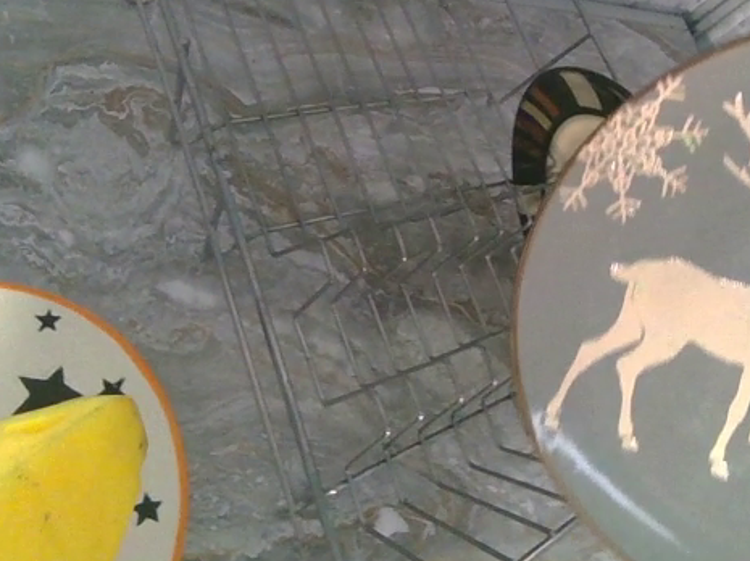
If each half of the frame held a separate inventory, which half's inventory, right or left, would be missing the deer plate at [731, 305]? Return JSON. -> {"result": "left"}
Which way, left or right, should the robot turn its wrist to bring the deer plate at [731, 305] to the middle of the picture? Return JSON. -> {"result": "right"}
